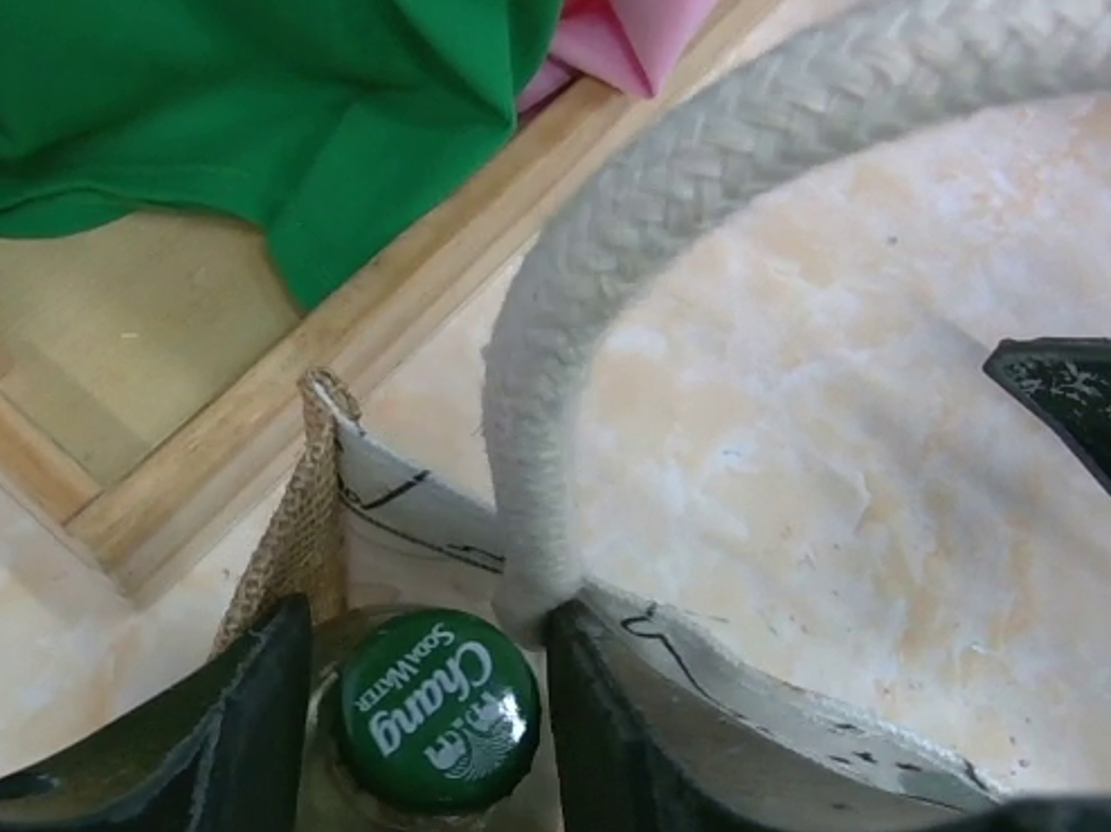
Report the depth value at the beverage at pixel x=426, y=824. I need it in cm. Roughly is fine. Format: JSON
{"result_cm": 12}

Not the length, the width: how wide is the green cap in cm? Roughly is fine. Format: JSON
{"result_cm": 3}

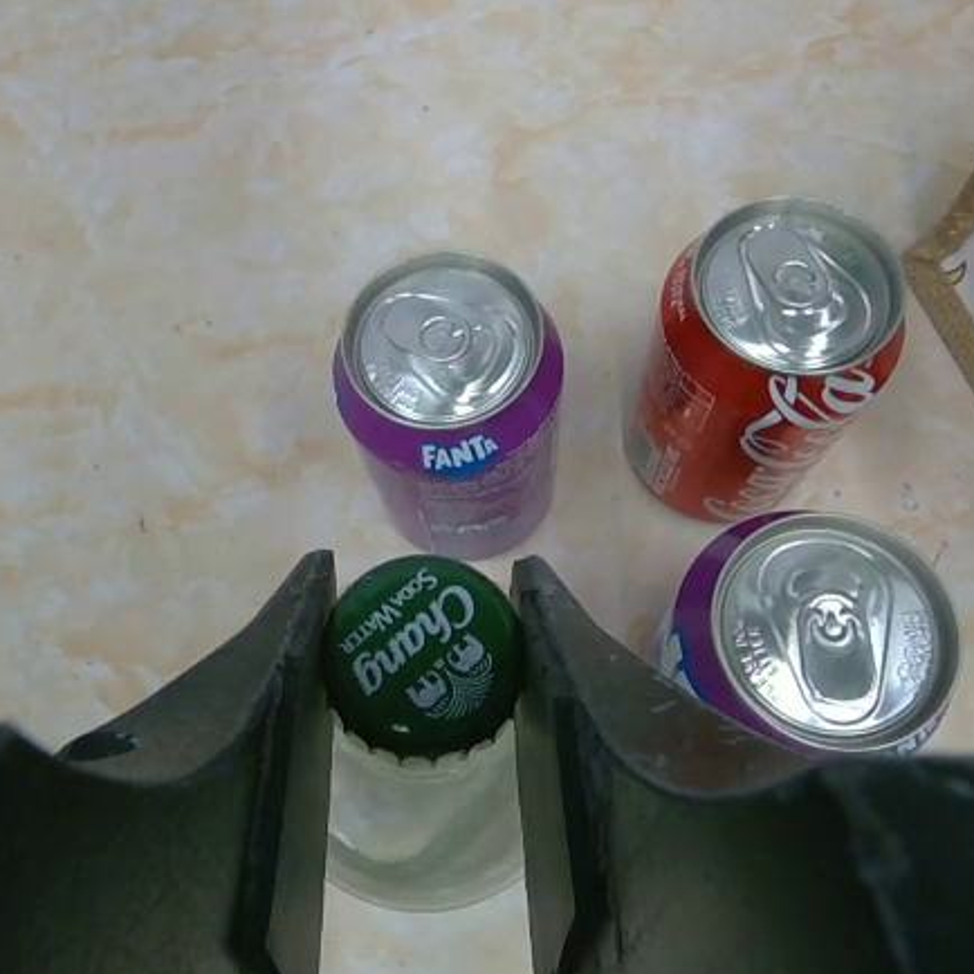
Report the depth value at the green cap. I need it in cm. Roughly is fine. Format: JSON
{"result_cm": 11}

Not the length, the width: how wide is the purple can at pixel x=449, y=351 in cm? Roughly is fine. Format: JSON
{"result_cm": 6}

